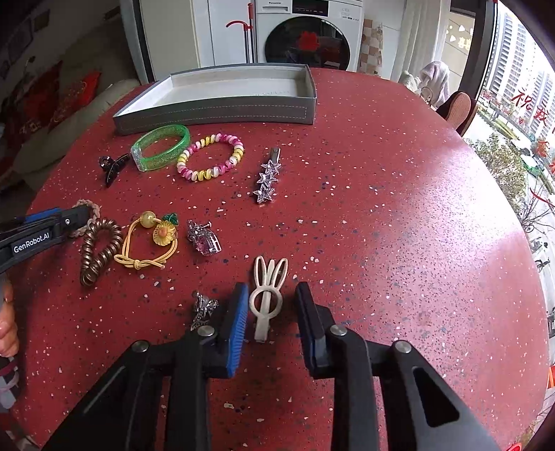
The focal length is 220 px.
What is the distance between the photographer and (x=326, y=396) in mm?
90

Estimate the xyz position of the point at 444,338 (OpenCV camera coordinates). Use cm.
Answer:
(11.7, 7.6, 10.3)

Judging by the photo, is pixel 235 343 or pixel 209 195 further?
pixel 209 195

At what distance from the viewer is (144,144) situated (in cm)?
22.0

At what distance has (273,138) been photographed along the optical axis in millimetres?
224

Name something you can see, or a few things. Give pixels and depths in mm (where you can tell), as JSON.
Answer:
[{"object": "red table", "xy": [383, 212], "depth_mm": 165}, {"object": "white washing machine", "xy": [308, 31]}]

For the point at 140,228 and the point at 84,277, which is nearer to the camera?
the point at 84,277

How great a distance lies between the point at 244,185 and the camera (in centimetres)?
18.0

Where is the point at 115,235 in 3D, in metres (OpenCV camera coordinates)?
(-0.128, 0.006, 0.139)

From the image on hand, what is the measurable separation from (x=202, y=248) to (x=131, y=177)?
14.0 cm

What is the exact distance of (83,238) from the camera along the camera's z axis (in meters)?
0.13

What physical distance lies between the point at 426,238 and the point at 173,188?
223 mm

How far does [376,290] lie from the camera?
0.418 feet

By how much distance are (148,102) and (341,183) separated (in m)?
0.37

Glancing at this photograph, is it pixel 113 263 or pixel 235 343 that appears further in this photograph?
pixel 113 263

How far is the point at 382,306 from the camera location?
12.1cm

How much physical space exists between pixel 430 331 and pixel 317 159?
0.582 ft

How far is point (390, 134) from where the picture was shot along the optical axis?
24.6cm
